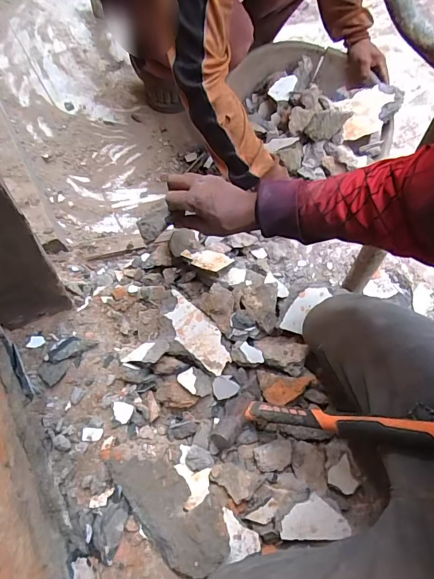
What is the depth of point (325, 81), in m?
0.895
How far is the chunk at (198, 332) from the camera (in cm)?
73.1
